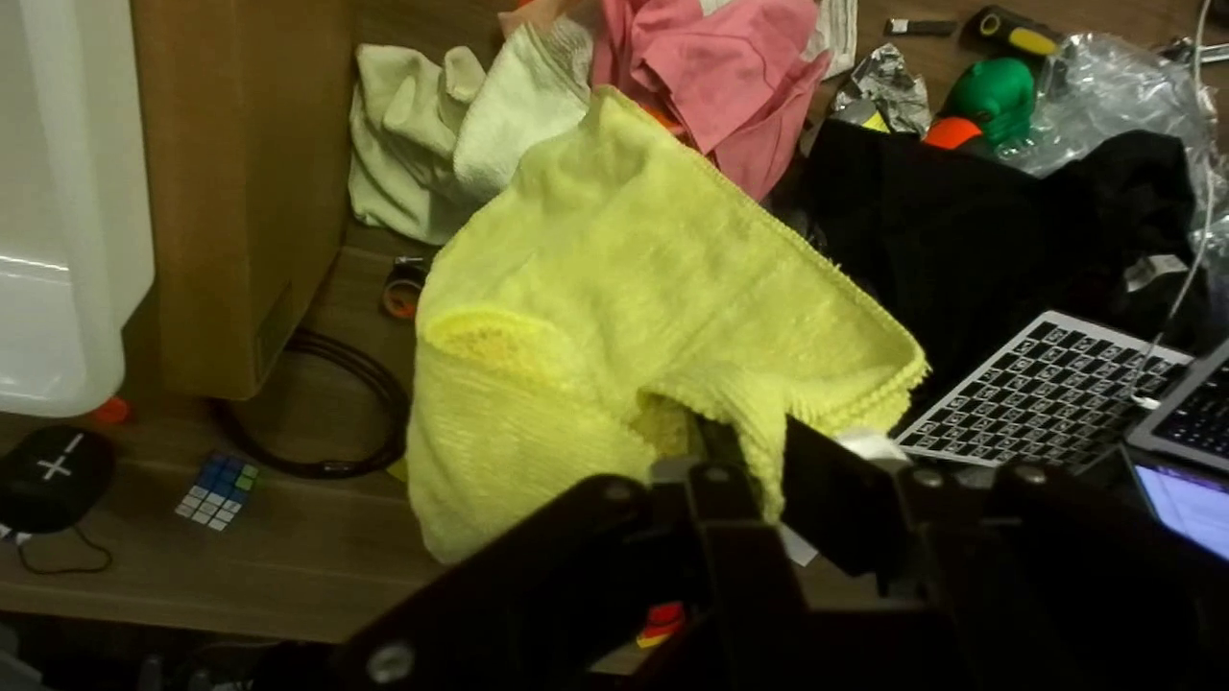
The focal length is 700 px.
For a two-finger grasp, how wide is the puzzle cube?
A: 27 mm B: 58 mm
B

